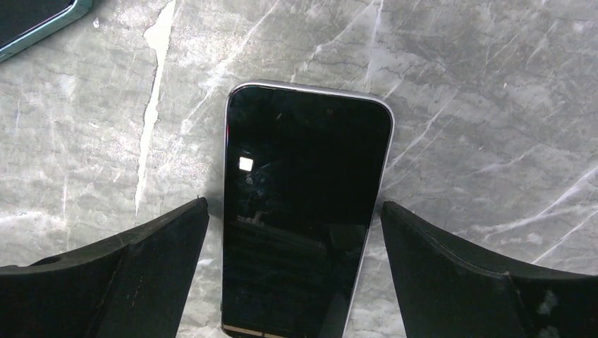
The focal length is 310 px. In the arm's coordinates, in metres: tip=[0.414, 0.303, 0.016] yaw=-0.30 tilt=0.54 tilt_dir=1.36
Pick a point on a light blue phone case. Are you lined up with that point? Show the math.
Light blue phone case: pixel (34, 36)
Spot straight below the gripper: (292, 205)
Gap right in the image ≈ -0.102 m
Gap up in the image ≈ 0.076 m
Image right, in the arm's axes = (cos(yaw), sin(yaw)) = (cos(-0.30), sin(-0.30)) = (0.955, -0.296)
Image up, in the arm's axes = (-sin(yaw), cos(yaw)) = (0.296, 0.955)
Move = gap right × image right + gap up × image up = -0.102 × (0.955, -0.296) + 0.076 × (0.296, 0.955) = (-0.075, 0.103) m
New position = tip + move = (0.414, 0.303) + (-0.075, 0.103) = (0.339, 0.406) m
Length of the move = √((-0.075)² + 0.103²) = 0.127 m
Lined up (within 0.02 m)? 0.127 ≥ 0.02, so no
